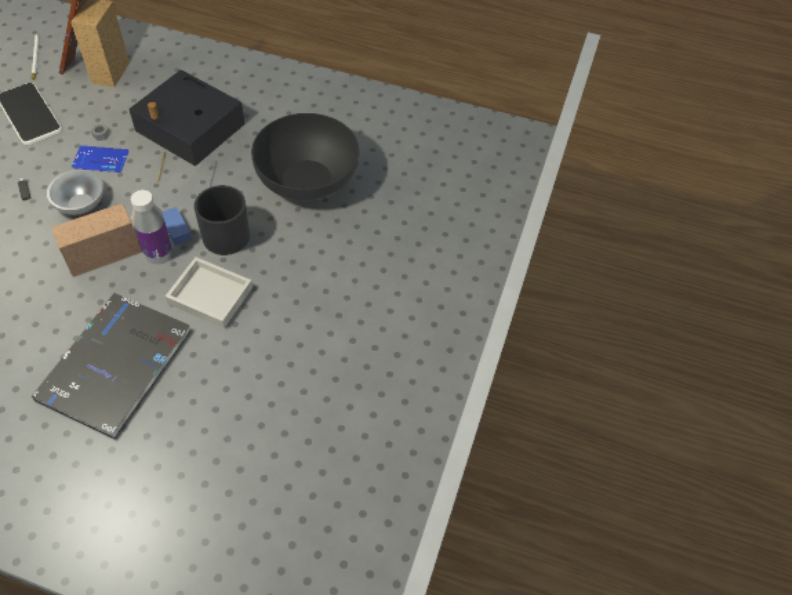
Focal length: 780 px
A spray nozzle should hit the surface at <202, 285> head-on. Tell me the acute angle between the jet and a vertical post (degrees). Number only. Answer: 0
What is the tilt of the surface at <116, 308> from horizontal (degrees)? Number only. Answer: 0
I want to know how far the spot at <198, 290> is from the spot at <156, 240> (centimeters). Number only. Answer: 9
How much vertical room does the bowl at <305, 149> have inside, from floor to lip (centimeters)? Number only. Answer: 6
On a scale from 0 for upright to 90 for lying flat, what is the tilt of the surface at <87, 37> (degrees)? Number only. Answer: 0
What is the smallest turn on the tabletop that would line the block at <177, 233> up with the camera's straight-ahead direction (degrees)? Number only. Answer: 34
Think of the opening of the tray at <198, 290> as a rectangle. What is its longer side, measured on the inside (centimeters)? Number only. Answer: 9
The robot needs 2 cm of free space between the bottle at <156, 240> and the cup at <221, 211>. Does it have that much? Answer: Yes.
